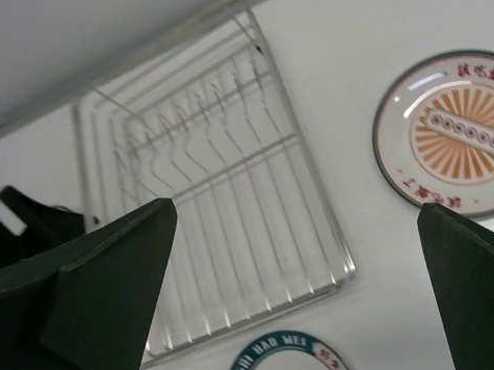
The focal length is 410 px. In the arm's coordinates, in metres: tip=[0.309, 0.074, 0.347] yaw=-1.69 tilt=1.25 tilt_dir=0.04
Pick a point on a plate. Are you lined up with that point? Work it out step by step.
Plate: at (467, 133)
Going straight down, the gripper lands at: (434, 274)
Error right in the image ≈ 0.057 m
Error up in the image ≈ 0.157 m
Image right, in the arm's axes = (cos(yaw), sin(yaw)) = (cos(-1.69), sin(-1.69)) = (-0.119, -0.993)
Image up, in the arm's axes = (-sin(yaw), cos(yaw)) = (0.993, -0.119)
Move = error right · image right + error up · image up = 0.057 · (-0.119, -0.993) + 0.157 · (0.993, -0.119) = (0.149, -0.075) m
Target = tip + move = (0.309, 0.074) + (0.149, -0.075) = (0.458, -0.001) m
Length of the move = √(0.149² + (-0.075)²) = 0.167 m
Lined up (within 0.02 m)? 0.167 ≥ 0.02, so no
